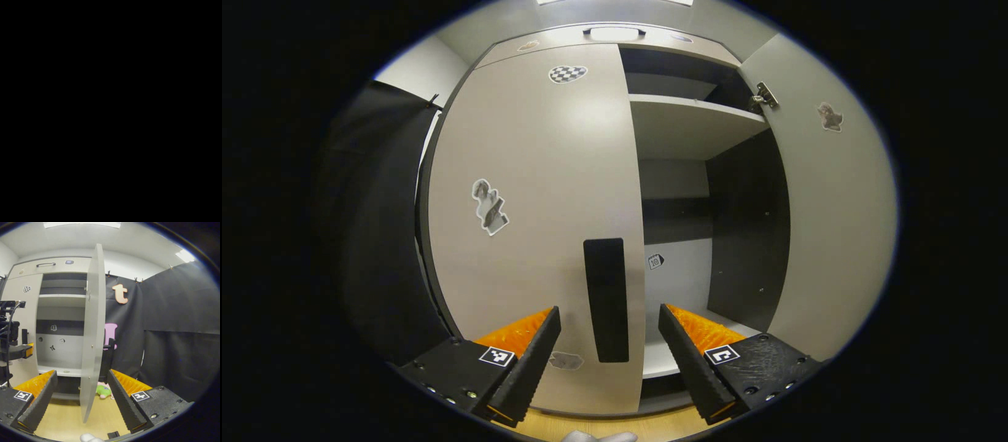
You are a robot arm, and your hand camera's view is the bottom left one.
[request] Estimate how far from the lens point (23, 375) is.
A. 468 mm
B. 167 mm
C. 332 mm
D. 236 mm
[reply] C
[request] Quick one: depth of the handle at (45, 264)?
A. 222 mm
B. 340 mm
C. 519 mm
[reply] B
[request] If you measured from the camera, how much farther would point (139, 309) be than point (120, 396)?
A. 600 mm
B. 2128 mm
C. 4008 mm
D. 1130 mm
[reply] D
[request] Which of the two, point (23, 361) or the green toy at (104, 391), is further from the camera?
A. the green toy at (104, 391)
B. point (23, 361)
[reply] A
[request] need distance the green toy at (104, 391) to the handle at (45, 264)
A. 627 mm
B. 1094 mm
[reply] B
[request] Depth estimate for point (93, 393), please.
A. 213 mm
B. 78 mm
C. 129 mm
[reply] A
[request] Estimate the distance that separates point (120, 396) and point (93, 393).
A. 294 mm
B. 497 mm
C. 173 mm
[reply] C
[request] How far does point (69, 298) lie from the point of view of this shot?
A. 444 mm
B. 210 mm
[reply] A
